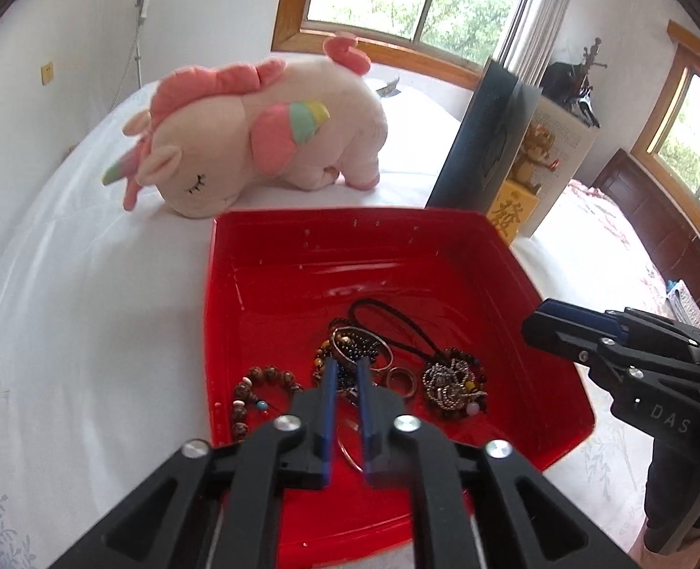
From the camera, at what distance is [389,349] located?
8.94 inches

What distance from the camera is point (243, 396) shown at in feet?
0.585

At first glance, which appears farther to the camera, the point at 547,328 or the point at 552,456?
the point at 552,456

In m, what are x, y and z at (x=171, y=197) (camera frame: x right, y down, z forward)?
(-0.176, -0.087, 0.247)

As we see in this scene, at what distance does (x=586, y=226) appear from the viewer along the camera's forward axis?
1332 mm

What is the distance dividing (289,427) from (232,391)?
0.419ft

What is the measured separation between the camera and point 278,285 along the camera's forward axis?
0.822ft

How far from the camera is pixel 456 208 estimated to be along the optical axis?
0.303 metres

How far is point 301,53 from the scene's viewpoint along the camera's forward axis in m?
1.220

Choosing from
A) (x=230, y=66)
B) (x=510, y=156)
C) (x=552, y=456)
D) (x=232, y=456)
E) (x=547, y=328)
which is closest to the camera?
(x=232, y=456)

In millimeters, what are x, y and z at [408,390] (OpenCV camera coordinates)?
(45, 79, 211)

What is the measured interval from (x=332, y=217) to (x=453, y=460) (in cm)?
20.1

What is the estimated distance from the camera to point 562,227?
0.466 m

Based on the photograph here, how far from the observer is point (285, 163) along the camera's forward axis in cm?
24.0

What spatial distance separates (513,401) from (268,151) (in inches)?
12.06

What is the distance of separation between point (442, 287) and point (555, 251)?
0.268 meters

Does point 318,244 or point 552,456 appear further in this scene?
point 318,244

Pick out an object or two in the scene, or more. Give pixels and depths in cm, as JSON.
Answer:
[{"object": "red tray", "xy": [513, 278], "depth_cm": 23.8}]
